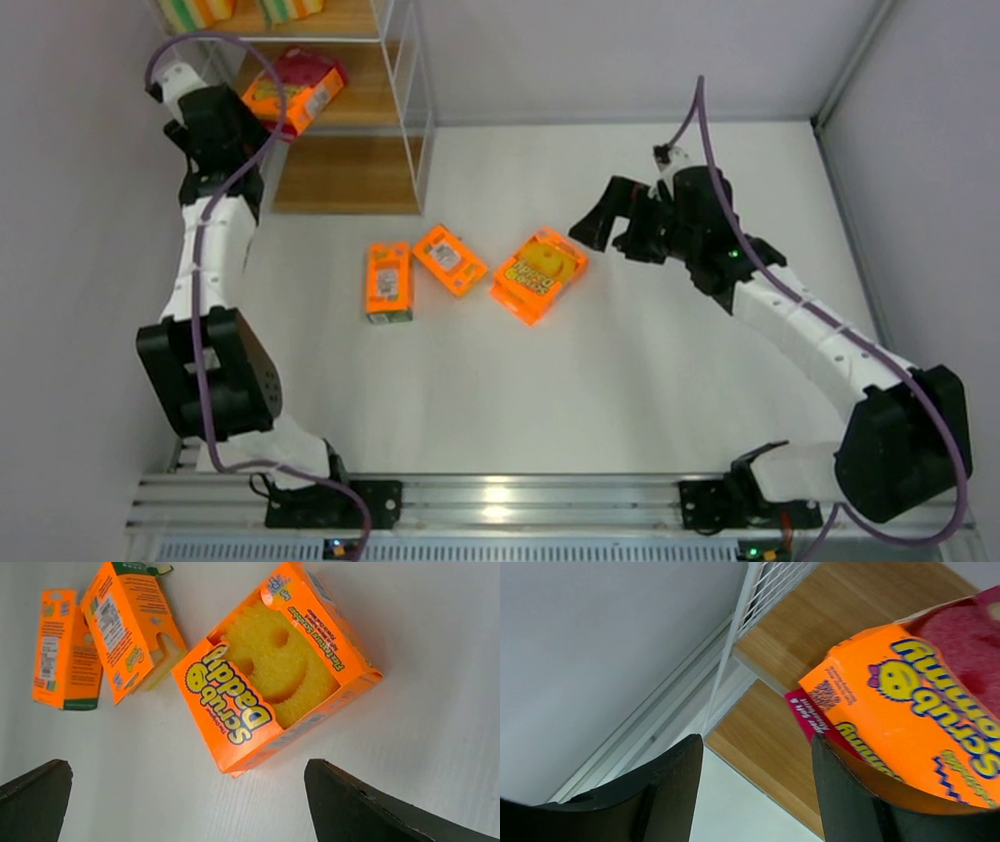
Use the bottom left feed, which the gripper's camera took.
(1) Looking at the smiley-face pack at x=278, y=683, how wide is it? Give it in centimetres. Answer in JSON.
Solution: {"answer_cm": 13.5}
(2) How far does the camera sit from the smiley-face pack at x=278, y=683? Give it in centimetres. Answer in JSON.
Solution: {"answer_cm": 29.3}
